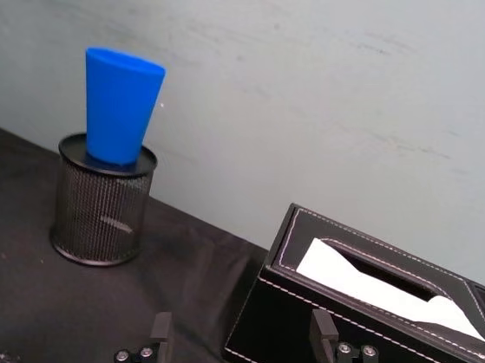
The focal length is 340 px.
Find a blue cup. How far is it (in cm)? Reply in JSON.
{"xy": [123, 82], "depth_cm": 24.9}
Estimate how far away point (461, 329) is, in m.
0.232
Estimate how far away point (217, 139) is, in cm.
70.5
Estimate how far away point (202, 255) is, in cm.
37.7
